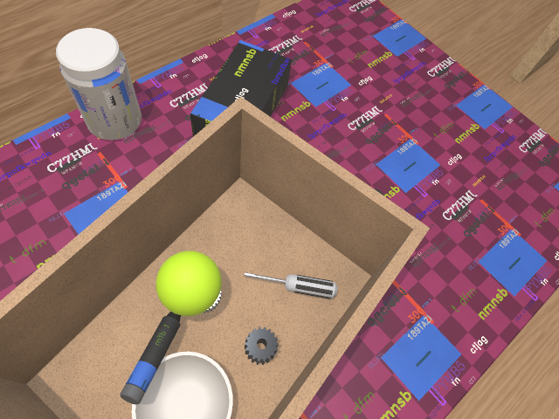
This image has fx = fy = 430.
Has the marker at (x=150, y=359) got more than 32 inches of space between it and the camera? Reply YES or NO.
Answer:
NO
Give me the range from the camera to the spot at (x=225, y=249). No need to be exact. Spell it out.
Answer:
seventeen inches
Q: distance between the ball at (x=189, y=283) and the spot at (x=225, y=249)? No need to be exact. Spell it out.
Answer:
four inches
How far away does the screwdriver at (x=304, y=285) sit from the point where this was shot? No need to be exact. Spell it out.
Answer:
sixteen inches
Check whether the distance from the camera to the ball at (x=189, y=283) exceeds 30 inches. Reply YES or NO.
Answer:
NO
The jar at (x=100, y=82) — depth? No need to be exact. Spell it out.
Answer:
sixteen inches
